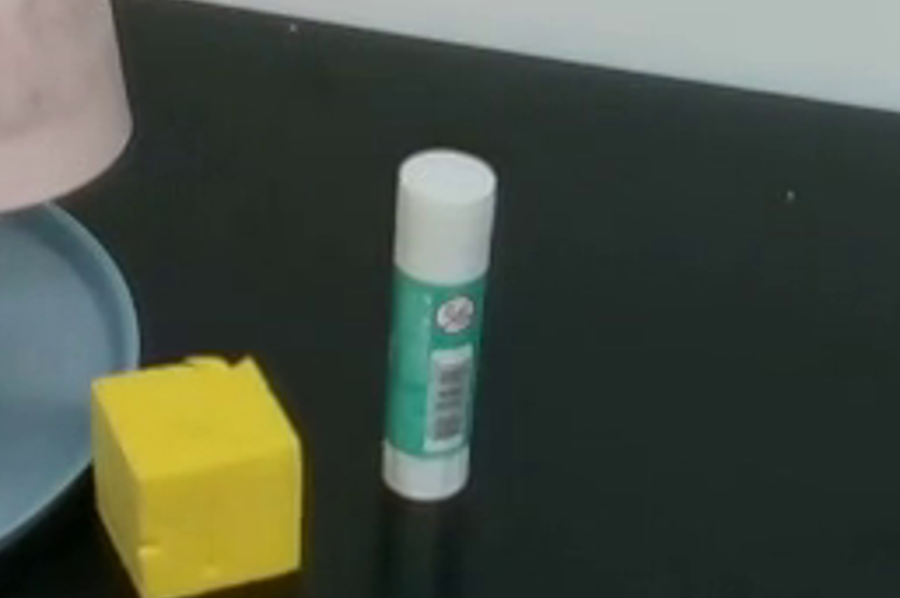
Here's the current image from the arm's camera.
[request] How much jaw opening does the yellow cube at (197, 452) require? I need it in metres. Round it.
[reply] 0.04
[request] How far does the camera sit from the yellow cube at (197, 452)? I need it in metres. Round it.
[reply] 0.37
